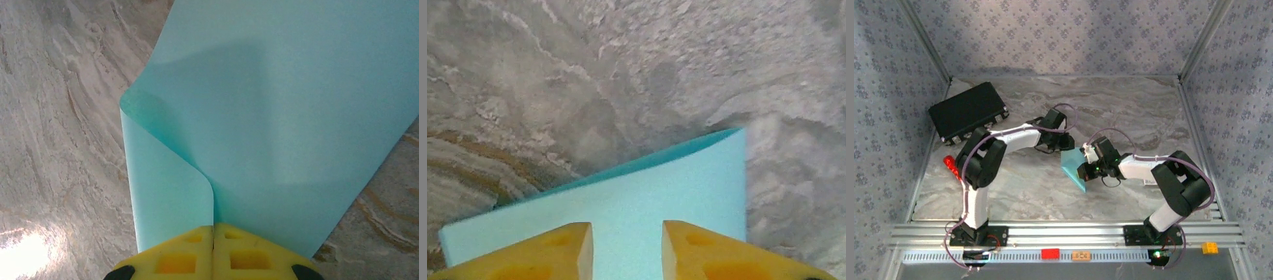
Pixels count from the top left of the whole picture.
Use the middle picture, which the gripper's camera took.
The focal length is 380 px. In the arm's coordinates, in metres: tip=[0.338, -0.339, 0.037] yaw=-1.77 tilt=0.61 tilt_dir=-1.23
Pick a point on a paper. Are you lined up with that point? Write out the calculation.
Paper: pixel (646, 201)
Where the gripper would land if lowered straight down: (591, 212)
Gap right in the image ≈ 0.020 m
Gap up in the image ≈ -0.001 m
Image right, in the arm's axes = (cos(yaw), sin(yaw)) = (cos(-1.77), sin(-1.77)) = (-0.198, -0.980)
Image up, in the arm's axes = (-sin(yaw), cos(yaw)) = (0.980, -0.198)
Move = gap right × image right + gap up × image up = 0.020 × (-0.198, -0.980) + (-0.001) × (0.980, -0.198) = (-0.005, -0.019) m
Goal = tip + move = (0.338, -0.339) + (-0.005, -0.019) = (0.333, -0.358) m
Length of the move = √((-0.005)² + (-0.019)²) = 0.01965 m
Lined up (within 0.02 m)? 0.01965 < 0.02, so yes
